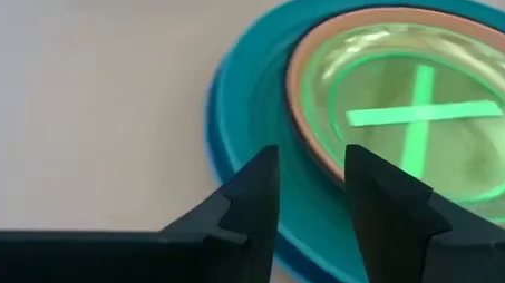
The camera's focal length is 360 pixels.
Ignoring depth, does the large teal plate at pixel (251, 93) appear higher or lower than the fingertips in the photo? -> Higher.
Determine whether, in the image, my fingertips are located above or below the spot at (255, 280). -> Above.
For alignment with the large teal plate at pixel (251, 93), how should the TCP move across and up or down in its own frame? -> Left by 2.7 centimeters, down by 2.0 centimeters.
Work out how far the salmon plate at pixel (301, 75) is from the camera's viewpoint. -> Roughly 23.0 centimeters.
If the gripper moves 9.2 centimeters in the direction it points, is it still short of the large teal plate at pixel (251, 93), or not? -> Yes.
